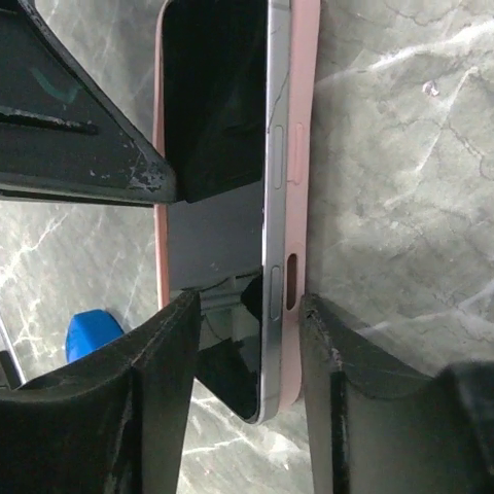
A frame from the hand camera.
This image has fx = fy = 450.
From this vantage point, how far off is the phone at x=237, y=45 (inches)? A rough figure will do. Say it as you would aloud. five inches
